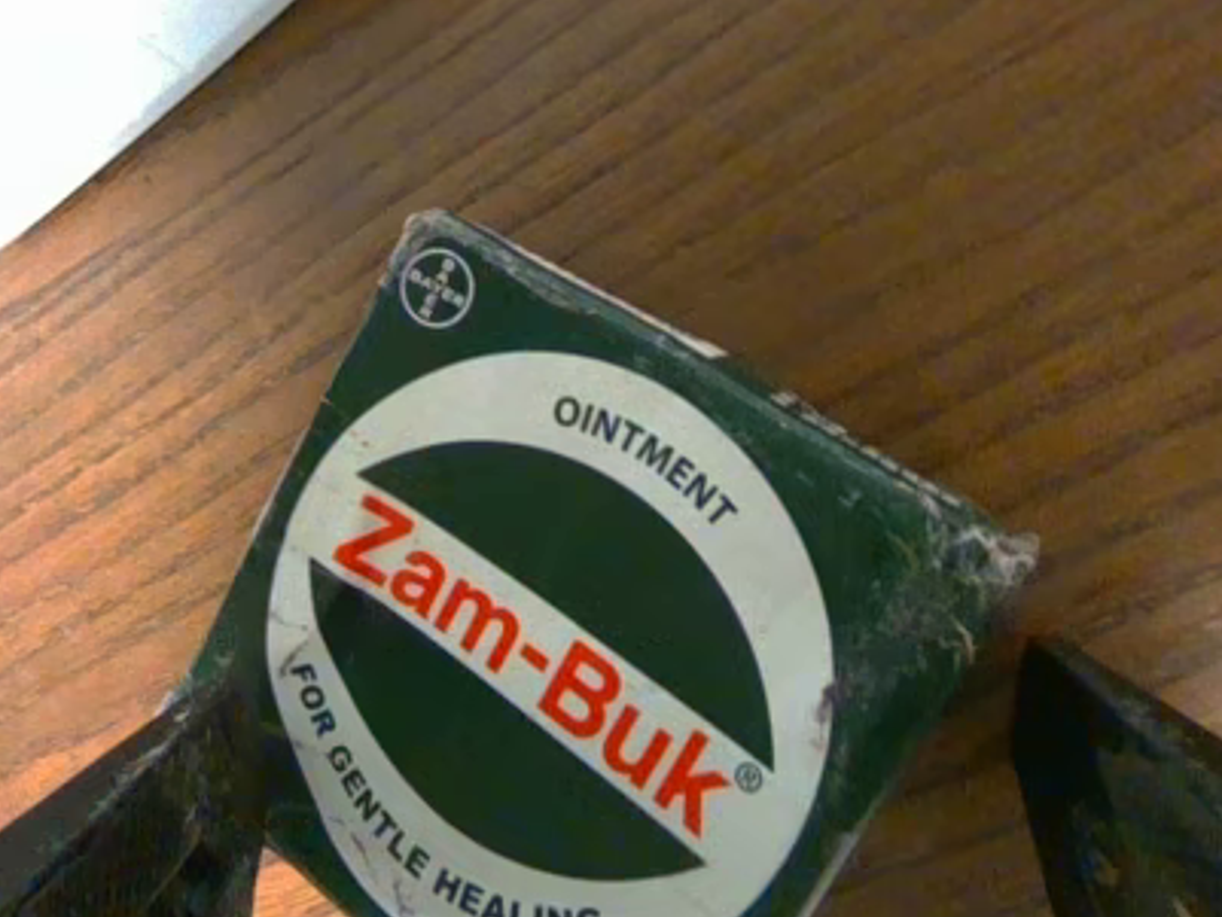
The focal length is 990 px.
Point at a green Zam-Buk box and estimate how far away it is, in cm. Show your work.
Position in the image: (620, 601)
Endpoints: (271, 502), (872, 807)
Apparent span = sqrt((872 - 271)**2 + (807 - 502)**2) = 674 px
Real span ~ 6.3 cm
Distance from the camera = focal length * real span / apparent span = 990 * 6.3 / 674 = 9.3 cm
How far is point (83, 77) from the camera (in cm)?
12.3
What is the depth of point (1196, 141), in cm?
9.9
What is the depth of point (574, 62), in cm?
11.9
